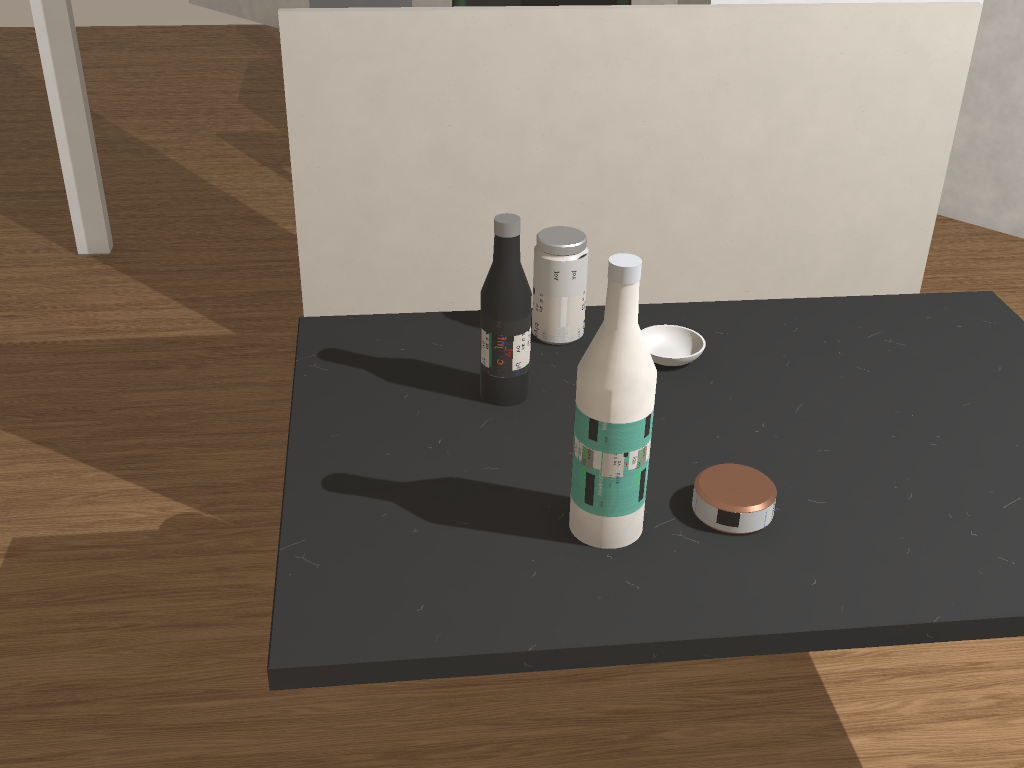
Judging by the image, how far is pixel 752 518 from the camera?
3.850ft

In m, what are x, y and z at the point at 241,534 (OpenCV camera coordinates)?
(-0.505, 0.281, 2.155)

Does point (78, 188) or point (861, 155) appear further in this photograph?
point (78, 188)

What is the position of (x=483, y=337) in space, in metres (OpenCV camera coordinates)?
(-0.034, -0.055, 1.361)

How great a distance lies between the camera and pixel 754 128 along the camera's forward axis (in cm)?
176.0

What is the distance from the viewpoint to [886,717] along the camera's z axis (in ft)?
5.88

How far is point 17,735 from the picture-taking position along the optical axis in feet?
5.69

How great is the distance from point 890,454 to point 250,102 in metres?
3.60

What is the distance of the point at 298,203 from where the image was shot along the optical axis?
1.74 m

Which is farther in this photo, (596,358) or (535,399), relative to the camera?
(535,399)

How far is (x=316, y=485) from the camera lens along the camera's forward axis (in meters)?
1.25

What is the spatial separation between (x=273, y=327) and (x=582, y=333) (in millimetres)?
1490

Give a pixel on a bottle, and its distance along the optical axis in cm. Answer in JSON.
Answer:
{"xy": [505, 319], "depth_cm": 133.2}

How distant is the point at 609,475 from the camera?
43.99 inches

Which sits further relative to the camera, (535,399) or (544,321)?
(544,321)

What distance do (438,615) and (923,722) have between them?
104.8 cm

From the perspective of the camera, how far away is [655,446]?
1.32 metres

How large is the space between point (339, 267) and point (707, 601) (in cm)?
92.1
